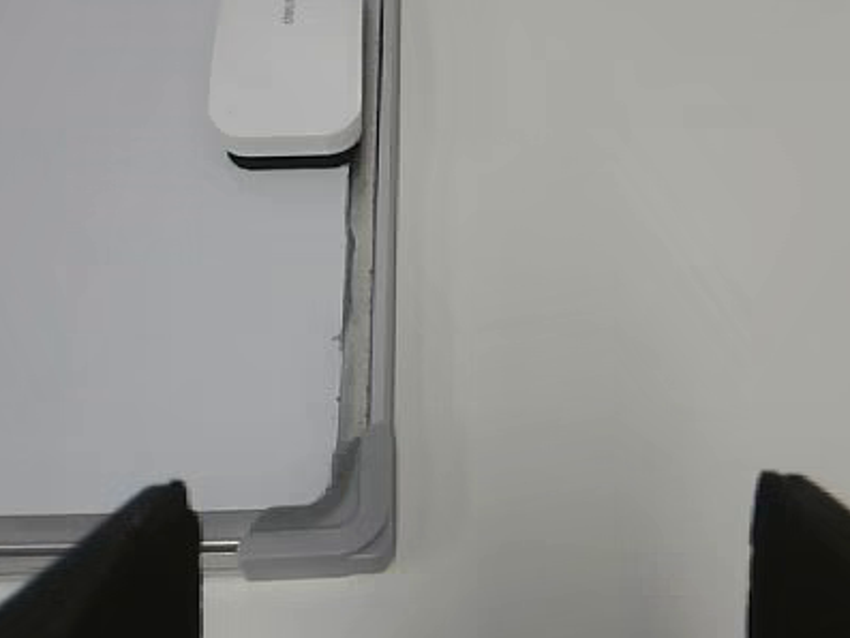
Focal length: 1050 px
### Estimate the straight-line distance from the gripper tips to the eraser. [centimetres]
37.0cm.

